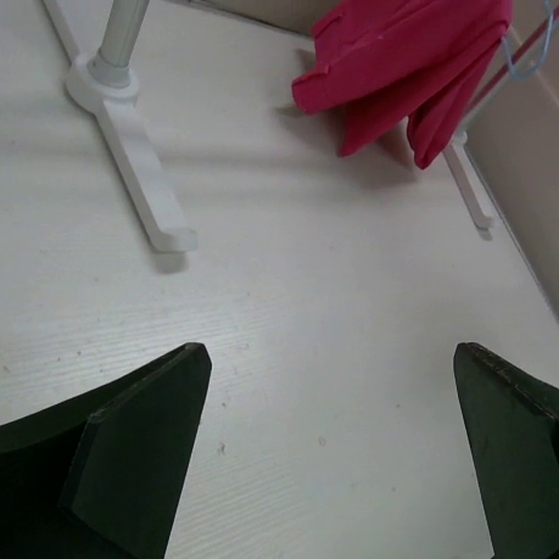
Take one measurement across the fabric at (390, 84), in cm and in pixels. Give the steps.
Actual size ≈ 20.9 cm
Opposite edges: (294, 84), (476, 84)
Size in the image = 476 - 294 = 182 px
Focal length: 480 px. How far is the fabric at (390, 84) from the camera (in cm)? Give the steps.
Depth = focal length * actual size / size in the image = 480 * 20.9 / 182 = 55.1 cm
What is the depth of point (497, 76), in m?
0.680
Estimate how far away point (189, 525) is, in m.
0.324
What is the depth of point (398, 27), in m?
0.496
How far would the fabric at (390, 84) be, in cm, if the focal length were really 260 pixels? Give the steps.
Depth = focal length * actual size / size in the image = 260 * 20.9 / 182 = 29.9 cm
